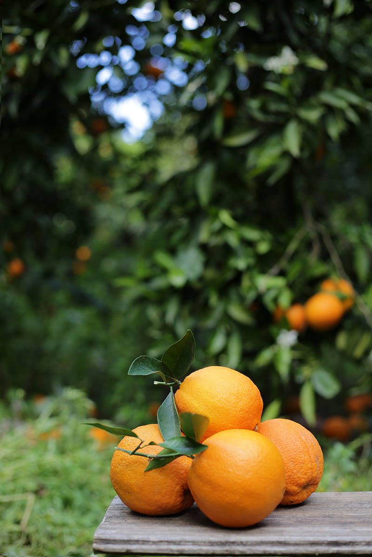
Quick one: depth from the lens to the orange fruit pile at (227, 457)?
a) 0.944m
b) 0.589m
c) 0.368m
b
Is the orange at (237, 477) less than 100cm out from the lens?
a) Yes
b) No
a
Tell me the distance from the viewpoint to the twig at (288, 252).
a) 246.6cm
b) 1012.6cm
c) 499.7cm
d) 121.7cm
d
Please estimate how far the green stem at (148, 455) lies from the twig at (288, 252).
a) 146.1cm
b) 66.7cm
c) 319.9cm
b
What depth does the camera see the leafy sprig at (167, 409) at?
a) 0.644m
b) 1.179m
a
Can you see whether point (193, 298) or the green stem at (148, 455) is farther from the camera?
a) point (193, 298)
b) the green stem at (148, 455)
a
